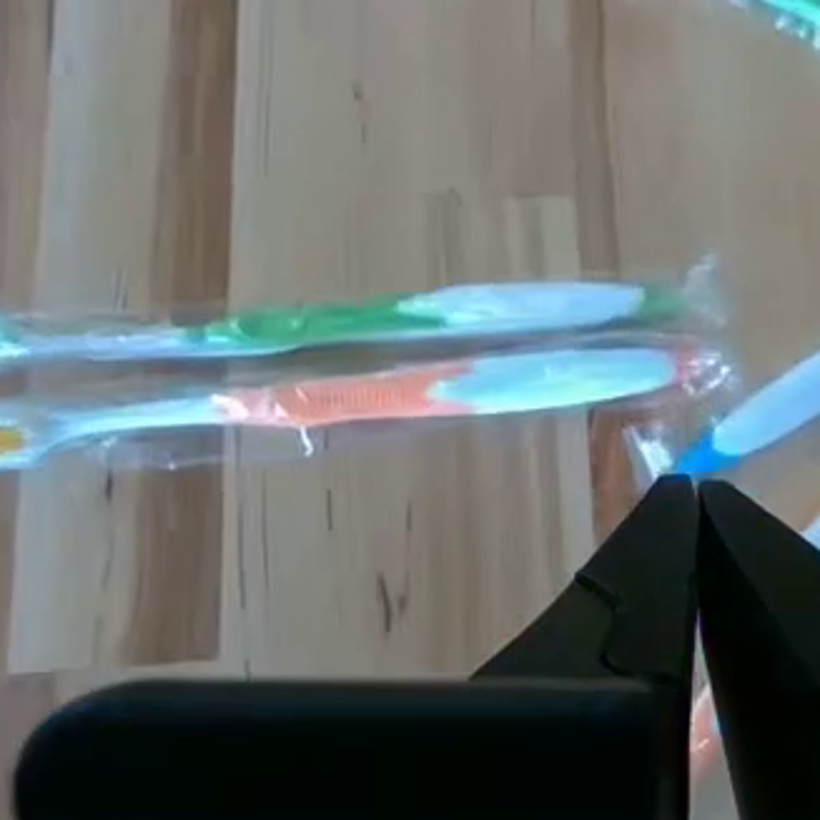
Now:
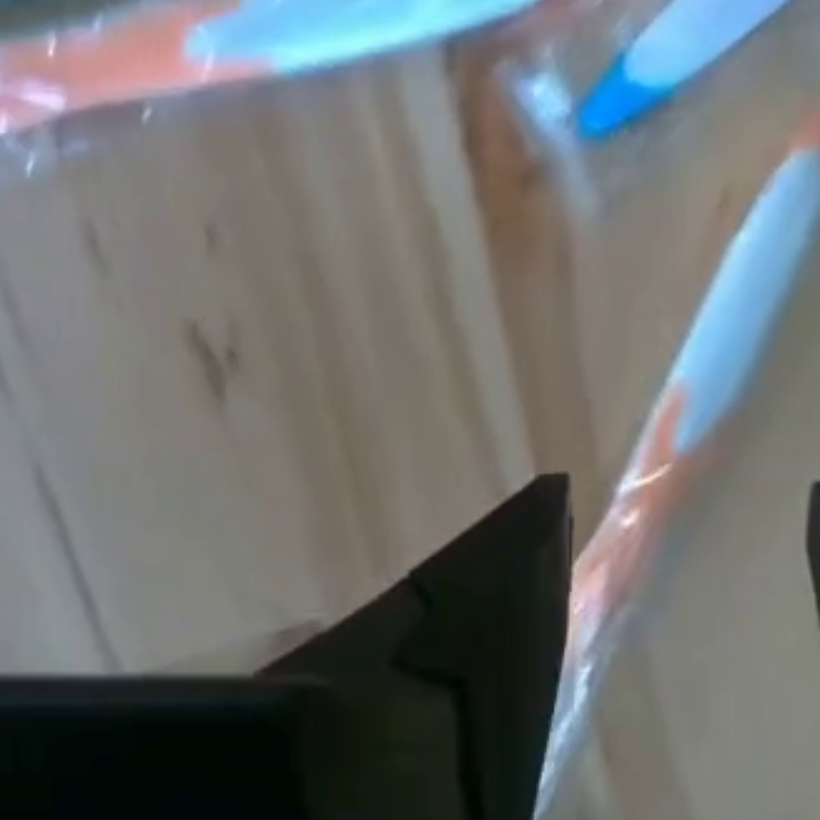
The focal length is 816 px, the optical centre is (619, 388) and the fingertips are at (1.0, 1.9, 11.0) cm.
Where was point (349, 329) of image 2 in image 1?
[487, 595]
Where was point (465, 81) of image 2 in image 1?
[597, 437]
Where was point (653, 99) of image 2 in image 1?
[728, 462]
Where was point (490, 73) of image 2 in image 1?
[618, 434]
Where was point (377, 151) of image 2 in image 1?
[532, 475]
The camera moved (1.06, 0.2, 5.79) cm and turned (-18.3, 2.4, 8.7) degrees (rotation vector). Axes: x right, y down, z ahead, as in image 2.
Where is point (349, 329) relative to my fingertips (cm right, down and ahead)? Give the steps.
Match in image 1: (487, 595)
Lens distortion: small
Corrected for the turn = (487, 595) rotated by (18.3, -2.4, -8.7) degrees = (469, 351)
Parallax in x = 469 - 349 = 120 px
Pixels from centre = 469 - 619 = -150 px
Depth = (focal length · move right - pixels from centre · move ahead) / parallax = (816 · 1.06 - (-150) · 5.79) / 120 = (864.96 - (-868.5)) / 120 = 1733.46 / 120 = 14.4 cm
Right of the camera = (x - centre x) · depth / focal length = (349 - 619) · 14.4 / 816 = -4.8 cm
Down from the camera = (y - centre y) · depth / focal length = (329 - 388) · 14.4 / 816 = -1.0 cm
From the fingertips = (right, down, depth) - fingertips = (-4.8, -1.0, 14.4) - (1.0, 1.9, 11.0) = (-5.8, -2.9, 3.4) cm
Between the fingers? no
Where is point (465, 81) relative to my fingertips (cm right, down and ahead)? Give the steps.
Match in image 1: (597, 437)
Lens distortion: small
Corrected for the turn = (597, 437) rotated by (18.3, -2.4, -8.7) degrees = (549, 178)
Parallax in y = 178 - 81 = 97 px
Pixels from centre = 178 - 388 = -210 px
Depth = (focal length · move down - pixels from centre · move ahead) / parallax = (816 · 0.2 - (-210) · 5.79) / 97 = (163.2 - (-1215.9)) / 97 = 1379.1 / 97 = 14.2 cm
Right of the camera = (x - centre x) · depth / focal length = (465 - 619) · 14.2 / 816 = -2.7 cm
Down from the camera = (y - centre y) · depth / focal length = (81 - 388) · 14.2 / 816 = -5.3 cm
From the fingertips = (right, down, depth) - fingertips = (-2.7, -5.3, 14.2) - (1.0, 1.9, 11.0) = (-3.7, -7.2, 3.2) cm
Between the fingers? no
